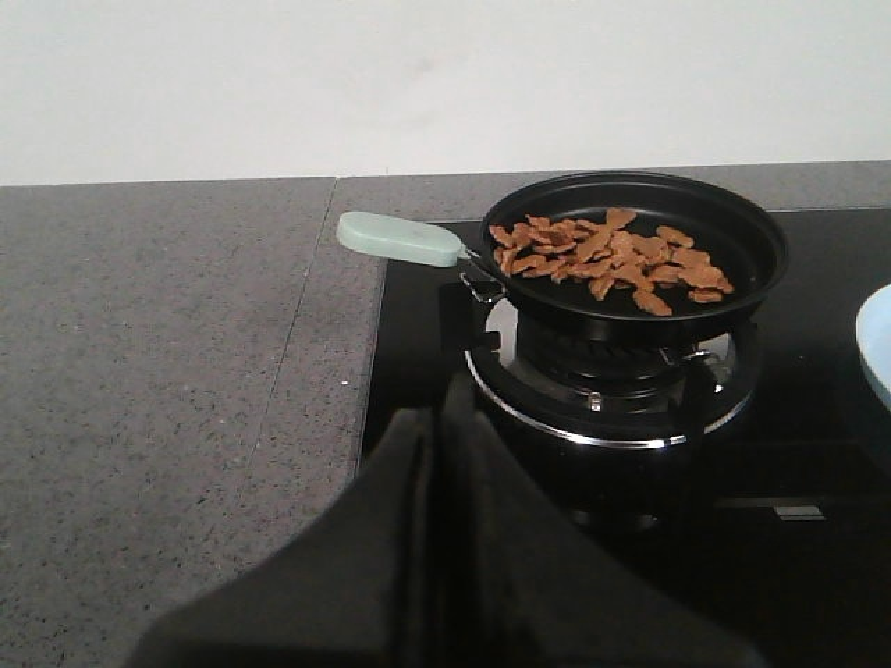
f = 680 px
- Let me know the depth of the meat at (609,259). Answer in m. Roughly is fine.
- 0.38 m.
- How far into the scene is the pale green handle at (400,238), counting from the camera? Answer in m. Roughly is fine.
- 0.34 m.
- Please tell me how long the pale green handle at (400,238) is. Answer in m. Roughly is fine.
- 0.07 m.
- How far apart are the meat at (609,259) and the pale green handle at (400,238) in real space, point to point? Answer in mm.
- 122 mm.
